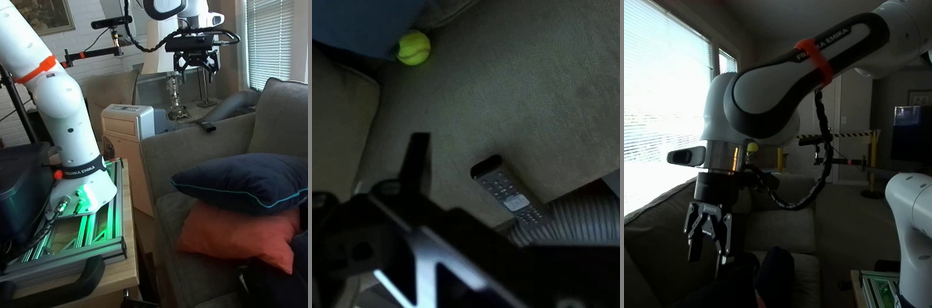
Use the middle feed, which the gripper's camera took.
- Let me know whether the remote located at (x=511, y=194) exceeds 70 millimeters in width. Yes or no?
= No
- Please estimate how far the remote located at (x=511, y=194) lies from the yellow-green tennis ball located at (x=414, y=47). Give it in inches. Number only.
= 11.4
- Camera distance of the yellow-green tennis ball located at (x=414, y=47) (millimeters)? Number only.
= 709
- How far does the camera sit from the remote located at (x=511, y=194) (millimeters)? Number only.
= 622
